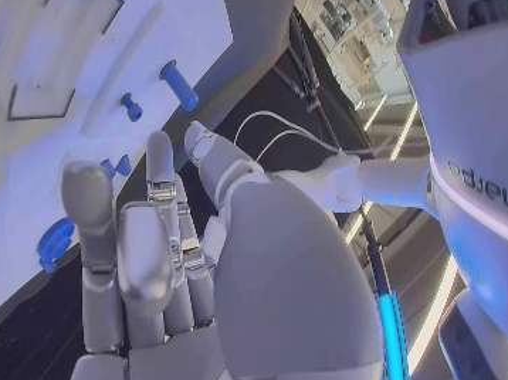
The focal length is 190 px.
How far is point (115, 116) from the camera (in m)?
0.16
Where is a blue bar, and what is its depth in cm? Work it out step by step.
Location: (170, 74)
Edges: (165, 66), (193, 109)
Apparent size = √((193 − 165)² + (109 − 66)²) = 51 px
Actual size ≈ 4.7 cm
Distance = focal length × actual size / apparent size = 190 × 4.7 / 51 = 17.5 cm
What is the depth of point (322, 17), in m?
2.38
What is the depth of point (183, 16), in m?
0.13
